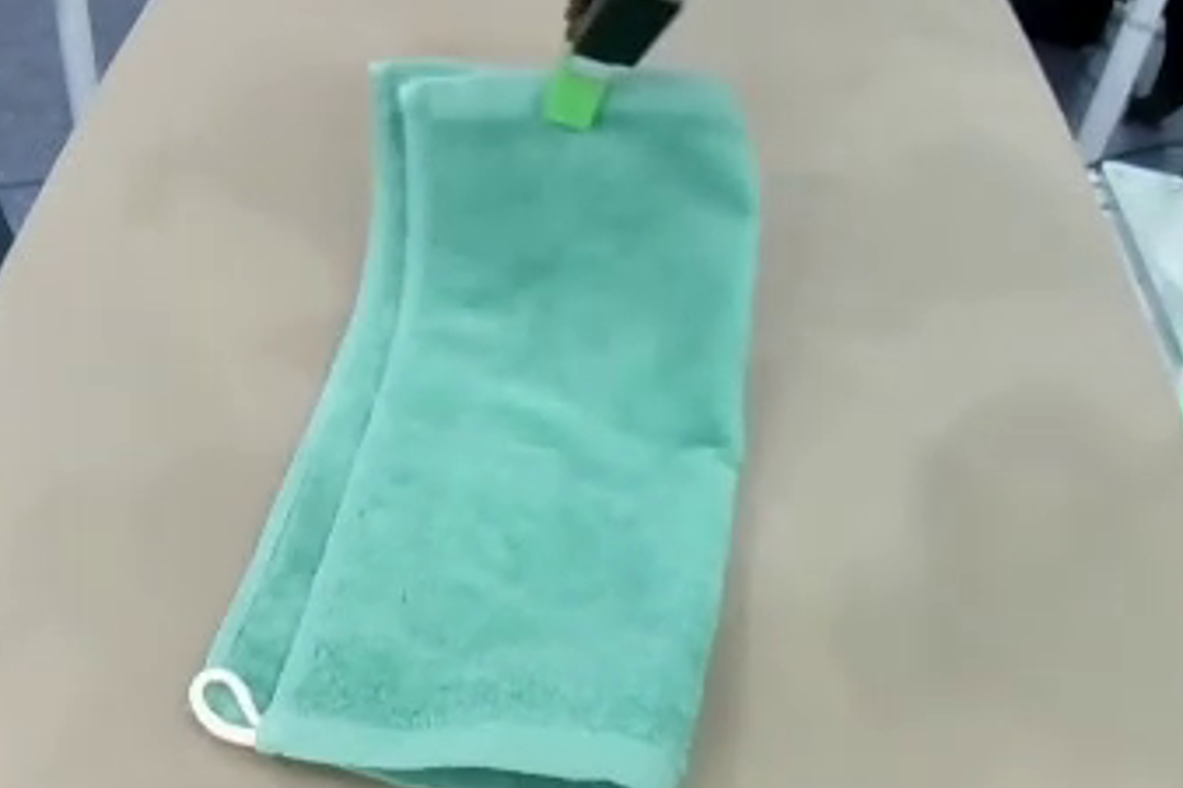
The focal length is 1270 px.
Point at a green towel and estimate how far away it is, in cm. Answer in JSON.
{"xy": [474, 614], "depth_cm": 47.4}
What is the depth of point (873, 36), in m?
0.778
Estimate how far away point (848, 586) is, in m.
0.503
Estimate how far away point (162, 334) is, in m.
0.553
